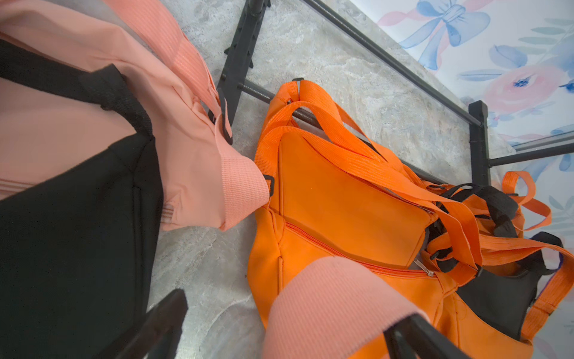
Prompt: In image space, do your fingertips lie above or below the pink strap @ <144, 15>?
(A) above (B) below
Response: (B) below

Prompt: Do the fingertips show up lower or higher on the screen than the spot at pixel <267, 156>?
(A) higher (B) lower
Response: (B) lower

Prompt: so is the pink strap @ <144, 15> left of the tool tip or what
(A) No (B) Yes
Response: (B) Yes

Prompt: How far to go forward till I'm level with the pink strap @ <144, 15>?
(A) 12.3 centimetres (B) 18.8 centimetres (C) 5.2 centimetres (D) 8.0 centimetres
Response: (B) 18.8 centimetres

